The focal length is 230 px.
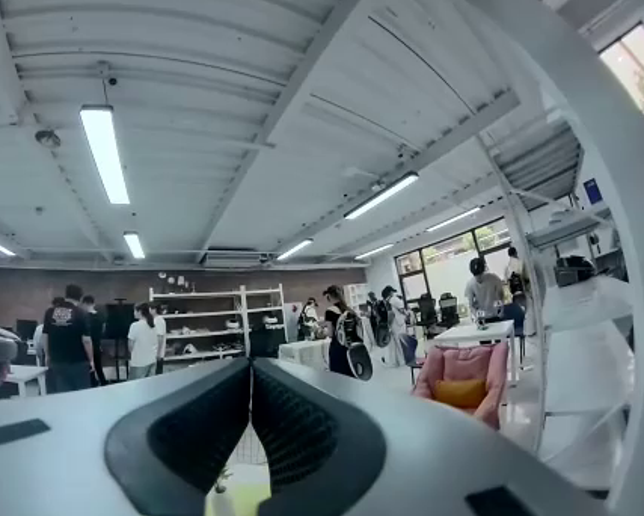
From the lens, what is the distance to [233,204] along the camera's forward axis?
2.701 meters

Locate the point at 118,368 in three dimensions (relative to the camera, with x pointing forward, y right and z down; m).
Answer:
(3.182, -3.964, 2.409)

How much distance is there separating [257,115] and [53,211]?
3229 mm

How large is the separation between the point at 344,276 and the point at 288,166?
376.1 cm

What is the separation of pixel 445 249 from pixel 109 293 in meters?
7.694

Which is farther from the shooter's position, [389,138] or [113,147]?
[389,138]

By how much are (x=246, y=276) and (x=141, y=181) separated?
10.801ft

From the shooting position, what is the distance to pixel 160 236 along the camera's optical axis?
3.433 meters

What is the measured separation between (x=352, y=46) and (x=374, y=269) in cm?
501.7

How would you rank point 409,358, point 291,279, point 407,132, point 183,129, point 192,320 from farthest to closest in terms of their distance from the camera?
1. point 291,279
2. point 192,320
3. point 409,358
4. point 407,132
5. point 183,129

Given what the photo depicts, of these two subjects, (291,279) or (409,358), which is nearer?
(409,358)

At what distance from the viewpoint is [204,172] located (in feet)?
7.301

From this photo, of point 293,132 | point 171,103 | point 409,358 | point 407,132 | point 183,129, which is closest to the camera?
point 171,103

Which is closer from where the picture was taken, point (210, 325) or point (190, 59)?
point (190, 59)

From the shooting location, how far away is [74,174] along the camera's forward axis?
1.425 meters

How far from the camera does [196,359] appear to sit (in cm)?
407.4

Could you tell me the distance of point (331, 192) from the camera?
3.422 metres

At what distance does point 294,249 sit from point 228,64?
3645mm

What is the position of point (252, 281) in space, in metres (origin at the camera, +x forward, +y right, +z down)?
(5.005, -1.554, 0.545)

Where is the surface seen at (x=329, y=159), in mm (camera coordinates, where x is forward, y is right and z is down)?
(2609, 126, -1154)

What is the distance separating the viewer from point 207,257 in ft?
14.230

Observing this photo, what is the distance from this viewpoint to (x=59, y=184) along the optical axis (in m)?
1.316

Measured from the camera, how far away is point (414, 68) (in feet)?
5.188
